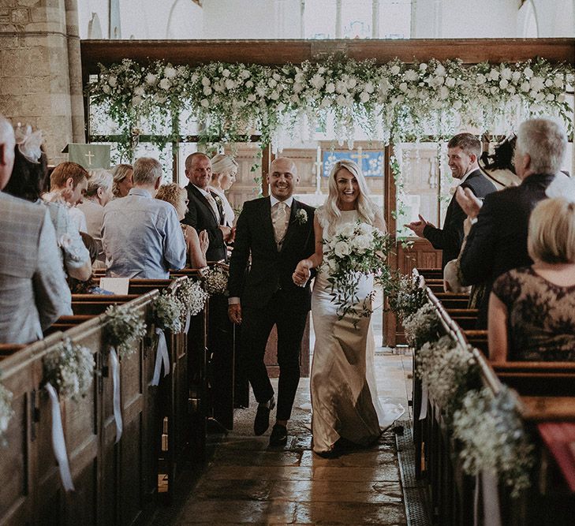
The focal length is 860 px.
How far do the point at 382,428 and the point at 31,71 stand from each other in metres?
5.02

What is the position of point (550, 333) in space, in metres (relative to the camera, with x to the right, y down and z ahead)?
(0.86, 0.23, 2.82)

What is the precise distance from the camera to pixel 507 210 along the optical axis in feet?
11.2

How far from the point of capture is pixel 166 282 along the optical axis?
482 cm

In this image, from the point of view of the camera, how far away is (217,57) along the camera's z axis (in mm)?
8539

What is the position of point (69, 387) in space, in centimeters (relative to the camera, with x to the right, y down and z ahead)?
(-67, 38, 266)

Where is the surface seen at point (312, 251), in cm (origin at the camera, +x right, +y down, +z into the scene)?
(16, -7, 564)

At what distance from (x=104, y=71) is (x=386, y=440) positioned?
4828 millimetres

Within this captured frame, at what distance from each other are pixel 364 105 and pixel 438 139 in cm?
85

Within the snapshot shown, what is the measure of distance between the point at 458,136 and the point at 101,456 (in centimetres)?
327

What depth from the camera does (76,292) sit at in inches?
184

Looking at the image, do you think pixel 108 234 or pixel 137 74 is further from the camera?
pixel 137 74

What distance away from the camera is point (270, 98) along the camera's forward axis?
27.6 ft

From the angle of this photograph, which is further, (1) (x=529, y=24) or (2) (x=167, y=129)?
(1) (x=529, y=24)

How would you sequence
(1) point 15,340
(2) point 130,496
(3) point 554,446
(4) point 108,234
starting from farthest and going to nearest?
(4) point 108,234 > (2) point 130,496 > (1) point 15,340 > (3) point 554,446

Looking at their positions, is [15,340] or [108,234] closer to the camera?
[15,340]

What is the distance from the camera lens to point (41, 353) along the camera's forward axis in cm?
259

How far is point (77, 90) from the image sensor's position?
8555 millimetres

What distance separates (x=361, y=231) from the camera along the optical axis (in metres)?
5.19

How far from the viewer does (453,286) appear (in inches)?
181

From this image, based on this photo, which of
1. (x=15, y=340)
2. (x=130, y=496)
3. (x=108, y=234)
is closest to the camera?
(x=15, y=340)

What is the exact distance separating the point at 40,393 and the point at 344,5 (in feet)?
52.7

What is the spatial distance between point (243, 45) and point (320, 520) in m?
5.45
